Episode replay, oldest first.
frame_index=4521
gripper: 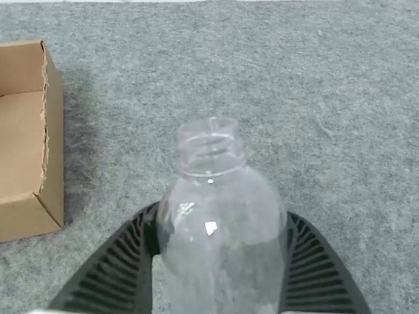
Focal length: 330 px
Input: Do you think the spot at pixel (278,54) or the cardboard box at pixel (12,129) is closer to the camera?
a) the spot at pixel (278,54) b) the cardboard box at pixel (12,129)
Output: b
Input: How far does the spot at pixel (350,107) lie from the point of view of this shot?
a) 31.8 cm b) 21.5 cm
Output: a
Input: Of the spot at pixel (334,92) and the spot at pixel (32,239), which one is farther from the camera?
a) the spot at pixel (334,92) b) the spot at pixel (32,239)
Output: a
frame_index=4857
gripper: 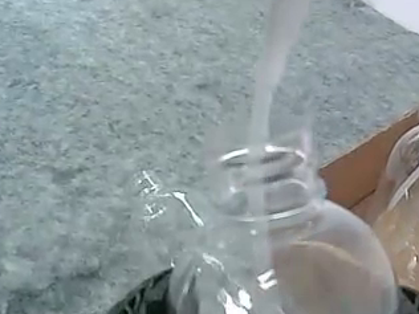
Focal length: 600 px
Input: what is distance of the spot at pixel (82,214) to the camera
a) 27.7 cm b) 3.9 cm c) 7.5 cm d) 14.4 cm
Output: a
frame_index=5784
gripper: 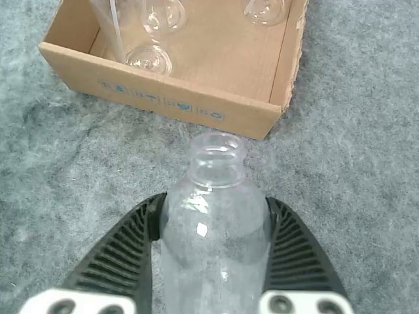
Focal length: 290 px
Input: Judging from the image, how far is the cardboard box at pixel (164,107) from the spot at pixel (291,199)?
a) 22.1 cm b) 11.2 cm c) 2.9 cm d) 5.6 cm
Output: b
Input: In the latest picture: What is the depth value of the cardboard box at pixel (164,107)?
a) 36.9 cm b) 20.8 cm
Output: b
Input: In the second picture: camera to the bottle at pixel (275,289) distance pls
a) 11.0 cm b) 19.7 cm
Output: a
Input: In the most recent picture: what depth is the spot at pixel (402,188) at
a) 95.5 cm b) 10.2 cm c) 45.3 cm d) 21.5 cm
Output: d
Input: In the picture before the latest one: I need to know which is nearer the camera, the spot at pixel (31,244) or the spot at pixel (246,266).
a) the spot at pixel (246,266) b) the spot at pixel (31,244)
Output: a
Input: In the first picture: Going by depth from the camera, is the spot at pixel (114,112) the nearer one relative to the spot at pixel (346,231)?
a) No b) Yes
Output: a
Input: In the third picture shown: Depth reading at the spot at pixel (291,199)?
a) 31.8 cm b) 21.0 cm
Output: b
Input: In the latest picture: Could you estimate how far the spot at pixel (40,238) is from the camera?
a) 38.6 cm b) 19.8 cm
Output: b
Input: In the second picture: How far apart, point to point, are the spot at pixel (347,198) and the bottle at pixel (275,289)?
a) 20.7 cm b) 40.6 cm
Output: a
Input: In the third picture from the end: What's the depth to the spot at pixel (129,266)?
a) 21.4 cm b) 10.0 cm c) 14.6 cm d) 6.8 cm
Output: b
